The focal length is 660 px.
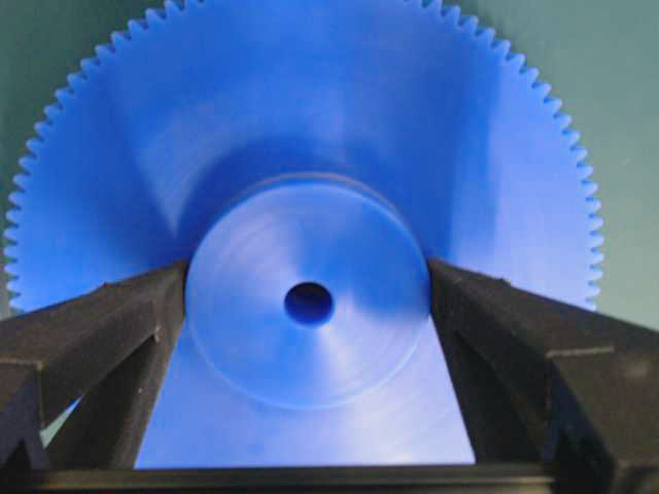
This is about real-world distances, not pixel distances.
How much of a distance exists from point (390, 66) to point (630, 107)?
7.4cm

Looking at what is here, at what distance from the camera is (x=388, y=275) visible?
0.177 meters

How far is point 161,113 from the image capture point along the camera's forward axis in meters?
0.171

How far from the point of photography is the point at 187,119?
0.171 metres

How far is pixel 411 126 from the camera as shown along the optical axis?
0.572 feet

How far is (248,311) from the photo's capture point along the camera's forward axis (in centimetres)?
17.8

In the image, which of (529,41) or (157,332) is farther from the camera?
(529,41)

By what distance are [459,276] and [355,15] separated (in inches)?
2.81

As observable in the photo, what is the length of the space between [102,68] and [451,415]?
0.140m

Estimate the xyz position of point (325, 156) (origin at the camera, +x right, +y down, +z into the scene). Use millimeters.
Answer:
(2, -23, 176)

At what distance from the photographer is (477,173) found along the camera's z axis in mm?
179

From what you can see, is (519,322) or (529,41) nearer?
(519,322)

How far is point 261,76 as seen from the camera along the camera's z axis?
169 millimetres

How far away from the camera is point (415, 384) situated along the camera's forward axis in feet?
0.641

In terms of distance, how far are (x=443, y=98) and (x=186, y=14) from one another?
69 millimetres

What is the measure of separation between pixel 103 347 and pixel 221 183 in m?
0.066

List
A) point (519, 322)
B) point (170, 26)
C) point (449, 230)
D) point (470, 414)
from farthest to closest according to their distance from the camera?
1. point (449, 230)
2. point (170, 26)
3. point (470, 414)
4. point (519, 322)

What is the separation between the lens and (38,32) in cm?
17.4

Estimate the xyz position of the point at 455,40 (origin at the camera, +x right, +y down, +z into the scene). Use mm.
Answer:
(35, -52, 168)

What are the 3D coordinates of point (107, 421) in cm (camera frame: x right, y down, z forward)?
(-4.2, 3.6, 13.1)

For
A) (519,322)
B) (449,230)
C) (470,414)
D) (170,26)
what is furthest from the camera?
(449,230)
